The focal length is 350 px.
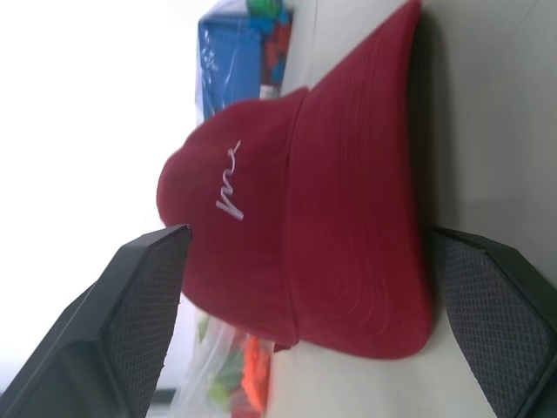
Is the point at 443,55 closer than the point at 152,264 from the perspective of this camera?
No

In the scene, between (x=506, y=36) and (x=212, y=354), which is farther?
(x=212, y=354)

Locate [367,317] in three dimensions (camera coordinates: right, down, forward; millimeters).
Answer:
(31, 37, 119)

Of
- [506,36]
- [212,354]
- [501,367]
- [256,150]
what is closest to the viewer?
[501,367]

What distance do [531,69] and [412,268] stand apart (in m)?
0.06

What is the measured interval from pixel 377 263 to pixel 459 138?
0.151 ft

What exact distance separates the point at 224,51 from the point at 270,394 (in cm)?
43.6

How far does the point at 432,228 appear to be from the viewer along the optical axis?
100 mm

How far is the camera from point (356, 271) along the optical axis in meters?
0.12

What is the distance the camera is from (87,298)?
62 mm

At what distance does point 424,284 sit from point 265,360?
379mm

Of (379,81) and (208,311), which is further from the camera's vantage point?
(208,311)

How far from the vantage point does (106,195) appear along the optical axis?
0.77 meters

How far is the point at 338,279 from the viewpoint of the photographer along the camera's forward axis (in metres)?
0.13

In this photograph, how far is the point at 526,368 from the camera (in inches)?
2.45

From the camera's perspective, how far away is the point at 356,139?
108 millimetres

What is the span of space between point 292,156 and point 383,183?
6.1cm

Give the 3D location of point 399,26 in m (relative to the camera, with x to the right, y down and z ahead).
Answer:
(0.037, -0.056, 0.104)

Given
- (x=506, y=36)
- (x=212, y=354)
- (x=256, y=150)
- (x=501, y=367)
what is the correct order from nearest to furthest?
(x=501, y=367) < (x=506, y=36) < (x=256, y=150) < (x=212, y=354)

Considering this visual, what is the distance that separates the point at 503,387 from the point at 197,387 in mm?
428

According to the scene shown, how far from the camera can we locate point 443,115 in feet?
0.36

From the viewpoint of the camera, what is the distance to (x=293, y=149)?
0.505 feet

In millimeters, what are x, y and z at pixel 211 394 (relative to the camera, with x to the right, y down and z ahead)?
(-87, 238, 441)
